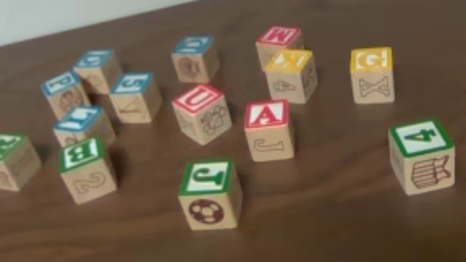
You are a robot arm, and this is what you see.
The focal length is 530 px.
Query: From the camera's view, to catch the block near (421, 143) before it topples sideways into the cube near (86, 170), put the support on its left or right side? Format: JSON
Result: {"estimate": "left"}
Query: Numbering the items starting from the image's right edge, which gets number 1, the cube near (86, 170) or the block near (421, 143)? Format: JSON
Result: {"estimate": "the block"}
